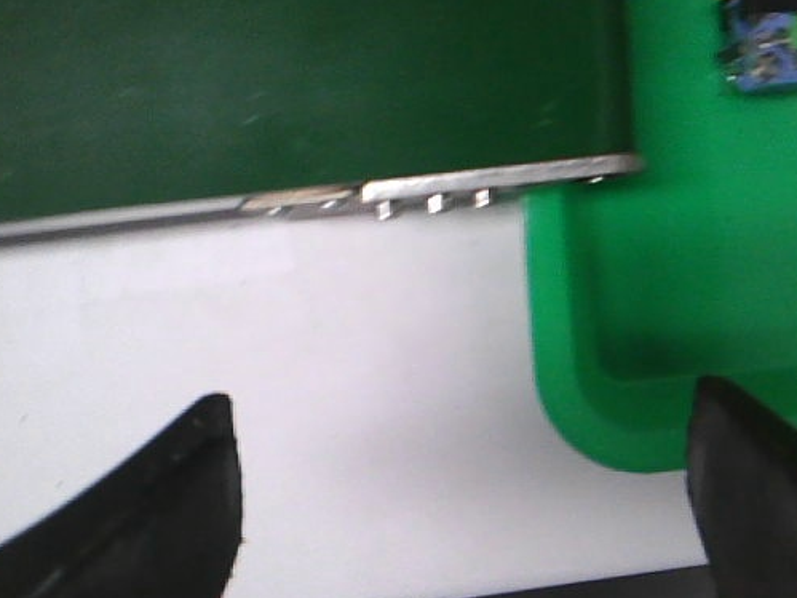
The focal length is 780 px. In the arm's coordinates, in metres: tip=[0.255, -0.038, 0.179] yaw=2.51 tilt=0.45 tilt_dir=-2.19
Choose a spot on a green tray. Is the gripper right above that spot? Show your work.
Green tray: pixel (788, 253)
Spot straight below the gripper: (478, 361)
Gap right in the image ≈ 0.113 m
Gap up in the image ≈ 0.037 m
Image right, in the arm's axes = (cos(yaw), sin(yaw)) = (cos(2.51), sin(2.51)) = (-0.807, 0.590)
Image up, in the arm's axes = (-sin(yaw), cos(yaw)) = (-0.590, -0.807)
Move = gap right × image right + gap up × image up = 0.113 × (-0.807, 0.590) + 0.037 × (-0.590, -0.807) = (-0.113, 0.037) m
Target = tip + move = (0.255, -0.038) + (-0.113, 0.037) = (0.142, -0.001) m
Length of the move = √((-0.113)² + 0.037²) = 0.119 m
Lined up (within 0.02 m)? 0.119 ≥ 0.02, so no
